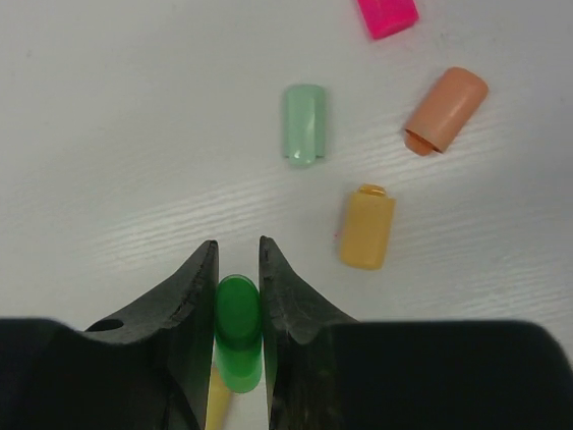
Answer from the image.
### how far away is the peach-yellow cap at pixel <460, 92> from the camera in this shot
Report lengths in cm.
20.0 cm.

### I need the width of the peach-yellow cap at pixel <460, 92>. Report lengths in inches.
0.9 in.

